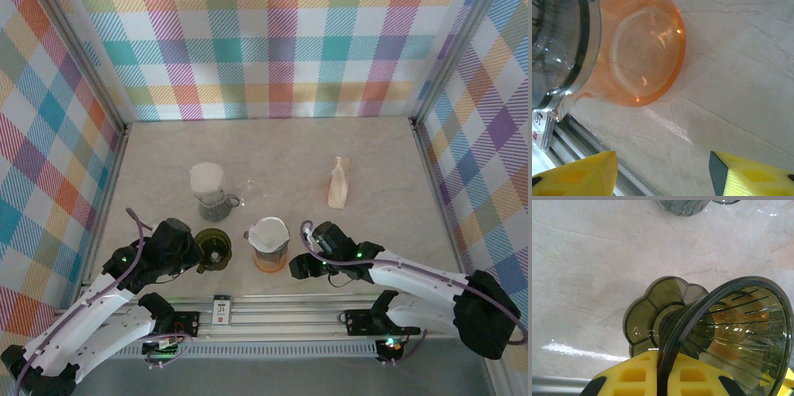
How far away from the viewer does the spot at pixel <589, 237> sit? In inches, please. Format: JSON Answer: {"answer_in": 7.3}
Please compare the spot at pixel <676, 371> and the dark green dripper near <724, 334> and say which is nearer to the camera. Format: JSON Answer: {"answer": "spot at pixel <676, 371>"}
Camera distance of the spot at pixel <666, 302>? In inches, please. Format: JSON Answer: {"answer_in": 5.5}
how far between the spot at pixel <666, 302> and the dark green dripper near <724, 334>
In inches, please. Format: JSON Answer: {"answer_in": 2.3}
